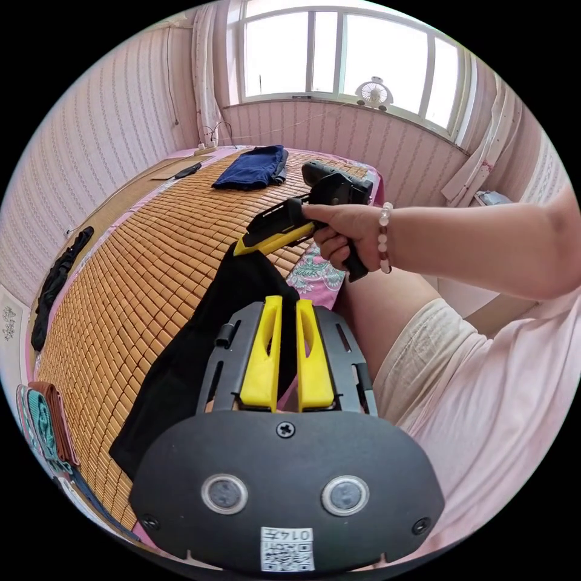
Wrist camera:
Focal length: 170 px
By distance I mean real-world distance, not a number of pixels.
Input: How far is the spot at column 322, row 156 to the spot at column 214, row 224?
Output: Around 85 centimeters, point to point.
Input: Now find how far the spot at column 233, row 184 is from the spot at column 179, row 233.
Output: Approximately 30 centimeters.
Input: Tell me which of the spot at column 295, row 261 and the spot at column 214, row 224 is more distant from the lens.
Output: The spot at column 214, row 224, I'd say.
Input: Looking at this photo, is the spot at column 179, row 233 or the spot at column 233, row 184 farther from where the picture was taken?
Output: The spot at column 233, row 184 sits farther back.
Input: Please tell me the depth of the spot at column 434, row 365 as seen from the camera.
Output: That's 17 centimeters.
Input: How far is the spot at column 388, row 384 located from the spot at column 434, row 365?
Output: Straight line: 8 centimeters.
